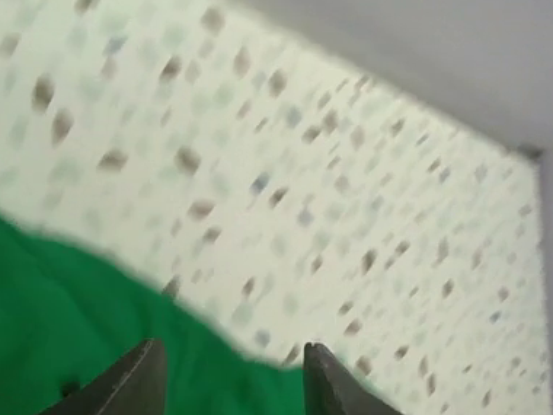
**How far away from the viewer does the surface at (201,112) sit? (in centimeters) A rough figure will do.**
45

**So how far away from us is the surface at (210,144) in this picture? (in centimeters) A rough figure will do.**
45

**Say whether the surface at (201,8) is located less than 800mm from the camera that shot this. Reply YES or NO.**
YES

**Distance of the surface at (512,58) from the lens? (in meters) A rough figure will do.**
0.63

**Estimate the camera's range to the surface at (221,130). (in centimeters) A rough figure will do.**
46

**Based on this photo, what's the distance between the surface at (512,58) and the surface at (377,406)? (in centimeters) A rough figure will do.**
62

